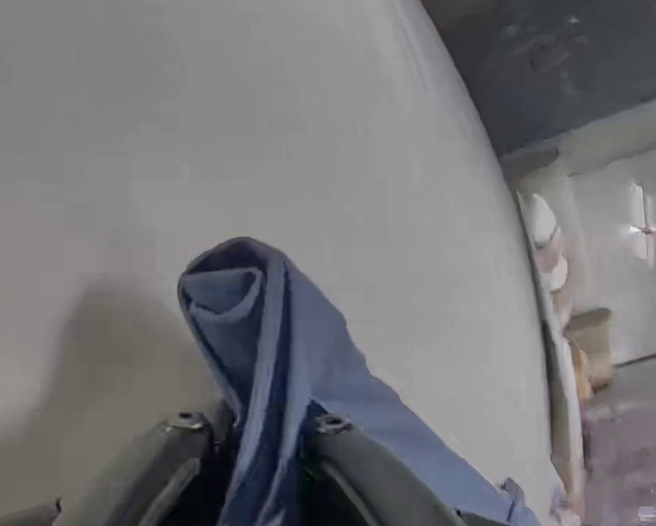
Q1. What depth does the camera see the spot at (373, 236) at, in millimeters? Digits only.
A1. 271

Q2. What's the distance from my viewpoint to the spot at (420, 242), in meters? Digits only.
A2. 0.356

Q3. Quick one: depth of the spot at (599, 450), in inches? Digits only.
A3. 216.4

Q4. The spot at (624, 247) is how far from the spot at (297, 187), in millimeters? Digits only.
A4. 4551

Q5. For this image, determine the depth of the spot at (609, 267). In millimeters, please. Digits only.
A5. 3780

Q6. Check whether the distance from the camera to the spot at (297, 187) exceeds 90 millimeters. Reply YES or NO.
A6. YES

